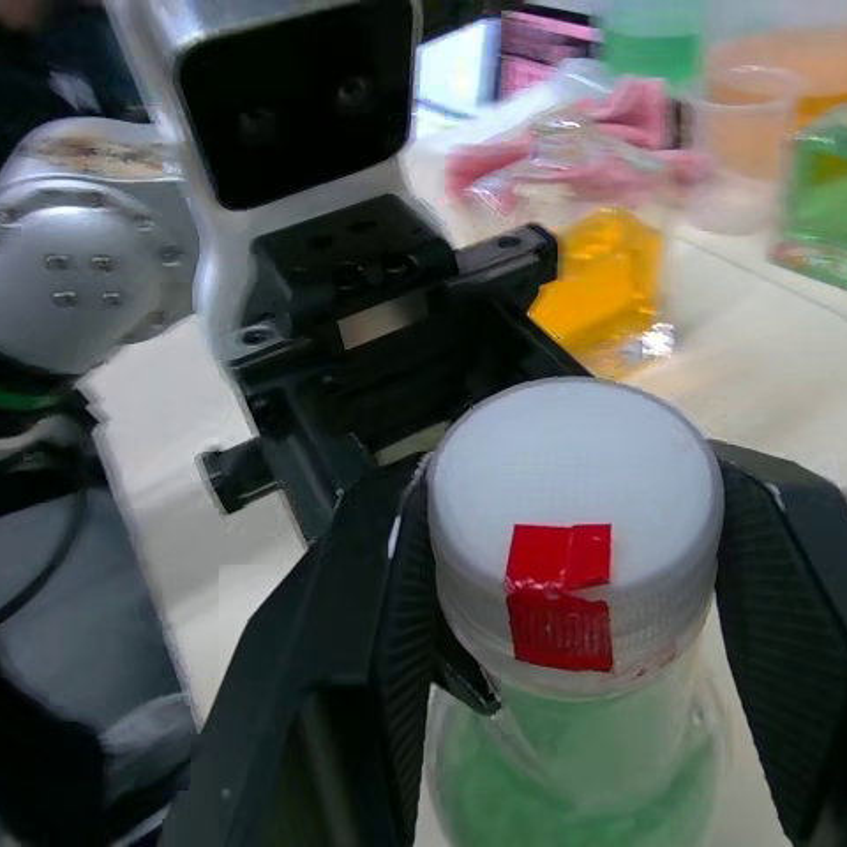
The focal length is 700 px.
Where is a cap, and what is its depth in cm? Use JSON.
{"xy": [577, 502], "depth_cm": 7.9}
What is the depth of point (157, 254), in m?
0.195
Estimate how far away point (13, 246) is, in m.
0.181
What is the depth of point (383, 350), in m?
0.146
